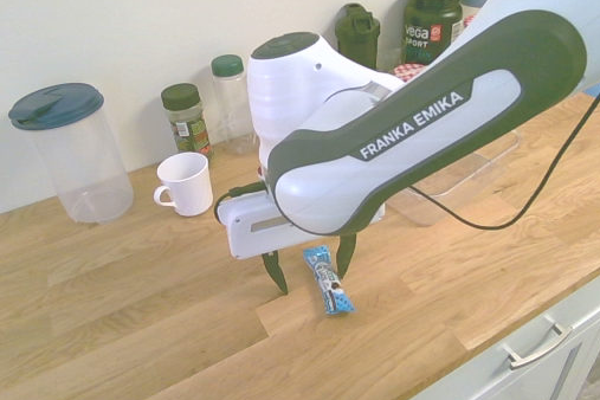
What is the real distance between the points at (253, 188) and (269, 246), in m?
0.082
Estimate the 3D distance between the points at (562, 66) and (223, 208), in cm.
38.0
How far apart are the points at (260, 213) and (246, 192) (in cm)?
3.0
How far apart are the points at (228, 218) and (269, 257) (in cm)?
8.9
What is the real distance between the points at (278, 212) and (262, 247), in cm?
5.5
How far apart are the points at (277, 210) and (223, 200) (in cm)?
6.3
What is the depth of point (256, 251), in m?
0.562
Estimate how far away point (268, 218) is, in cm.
54.1
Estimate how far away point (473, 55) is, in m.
0.269
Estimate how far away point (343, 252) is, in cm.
61.9
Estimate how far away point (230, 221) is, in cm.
52.5
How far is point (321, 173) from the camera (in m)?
0.345
